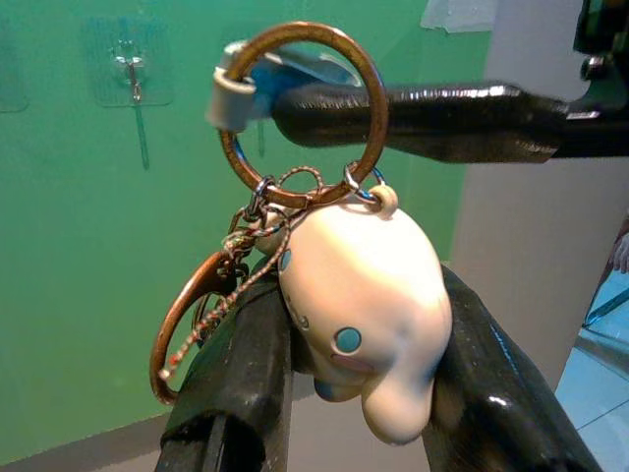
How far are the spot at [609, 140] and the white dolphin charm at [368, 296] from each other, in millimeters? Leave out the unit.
72

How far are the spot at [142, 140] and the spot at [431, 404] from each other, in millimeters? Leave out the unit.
273

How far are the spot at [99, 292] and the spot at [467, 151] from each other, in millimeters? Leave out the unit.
308

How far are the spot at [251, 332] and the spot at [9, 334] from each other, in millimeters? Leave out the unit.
321

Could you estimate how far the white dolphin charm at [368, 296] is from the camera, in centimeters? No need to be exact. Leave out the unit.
7

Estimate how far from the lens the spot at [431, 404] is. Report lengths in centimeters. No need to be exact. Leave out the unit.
7

